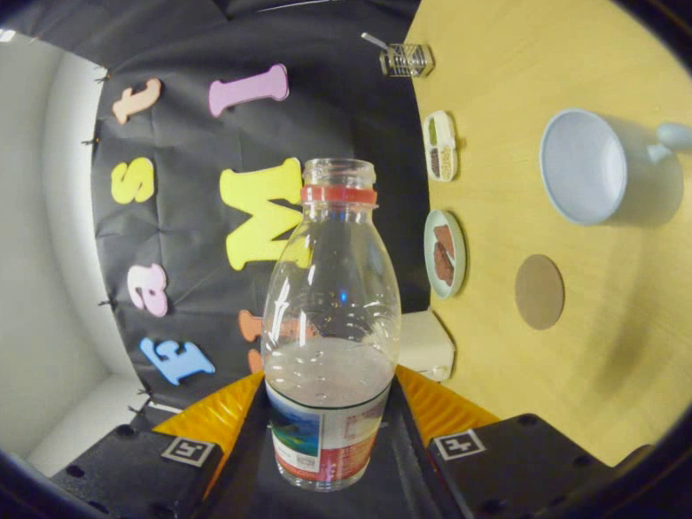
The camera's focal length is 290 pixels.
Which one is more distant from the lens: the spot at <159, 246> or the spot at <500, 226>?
the spot at <159, 246>
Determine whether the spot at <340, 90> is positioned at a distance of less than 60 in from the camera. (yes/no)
yes
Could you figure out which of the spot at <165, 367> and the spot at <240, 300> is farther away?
the spot at <165, 367>
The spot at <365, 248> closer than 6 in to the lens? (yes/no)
yes
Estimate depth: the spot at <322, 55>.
about 28 in
